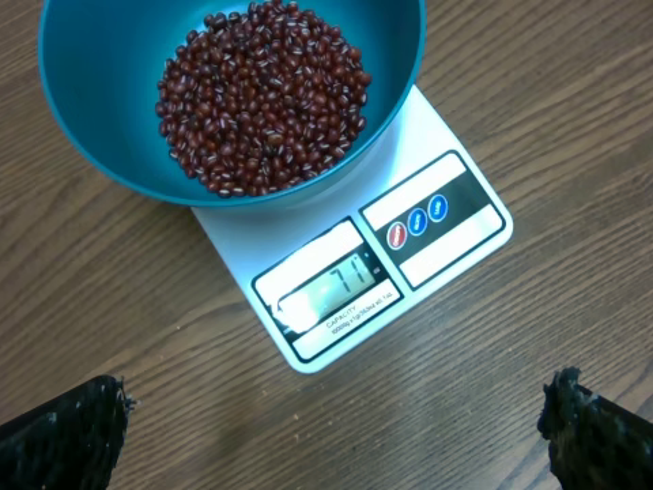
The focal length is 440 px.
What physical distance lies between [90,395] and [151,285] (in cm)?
20.0

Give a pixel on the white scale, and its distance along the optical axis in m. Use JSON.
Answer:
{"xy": [429, 223], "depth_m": 0.252}

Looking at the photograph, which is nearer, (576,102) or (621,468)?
(621,468)

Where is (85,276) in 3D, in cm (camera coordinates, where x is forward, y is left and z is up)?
(27.9, 15.0, -2.0)

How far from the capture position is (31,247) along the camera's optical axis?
0.938ft

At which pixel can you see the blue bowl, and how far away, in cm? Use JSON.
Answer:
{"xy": [95, 82], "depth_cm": 21.6}

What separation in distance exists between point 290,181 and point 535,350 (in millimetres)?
169

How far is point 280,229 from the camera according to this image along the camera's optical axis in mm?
253

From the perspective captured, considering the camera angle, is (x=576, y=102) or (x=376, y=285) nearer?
(x=376, y=285)

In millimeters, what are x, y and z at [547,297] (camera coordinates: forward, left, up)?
(256, -131, -31)

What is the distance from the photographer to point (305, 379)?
0.841ft

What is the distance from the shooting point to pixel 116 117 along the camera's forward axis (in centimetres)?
22.2

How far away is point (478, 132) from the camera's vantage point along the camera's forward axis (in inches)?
11.03

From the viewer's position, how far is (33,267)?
28.3cm

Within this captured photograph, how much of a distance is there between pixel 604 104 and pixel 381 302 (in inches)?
7.74

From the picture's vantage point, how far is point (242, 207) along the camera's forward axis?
0.175 meters

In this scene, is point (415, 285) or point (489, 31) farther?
point (489, 31)

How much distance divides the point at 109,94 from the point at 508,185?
0.754 feet

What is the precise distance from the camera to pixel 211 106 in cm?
24.2
